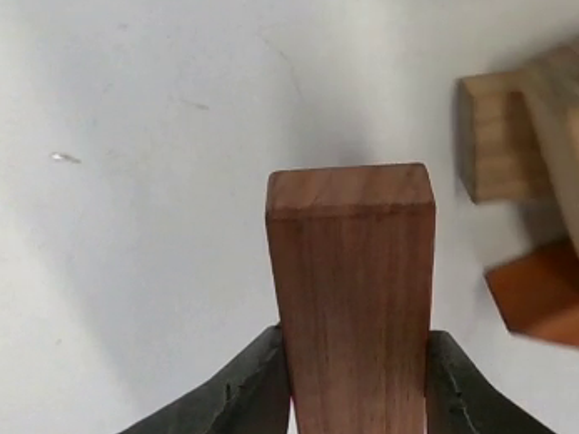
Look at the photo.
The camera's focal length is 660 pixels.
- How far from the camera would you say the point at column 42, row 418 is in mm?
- 219 mm
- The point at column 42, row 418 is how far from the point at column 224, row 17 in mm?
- 143 mm
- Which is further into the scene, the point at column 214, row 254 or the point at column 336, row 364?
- The point at column 214, row 254
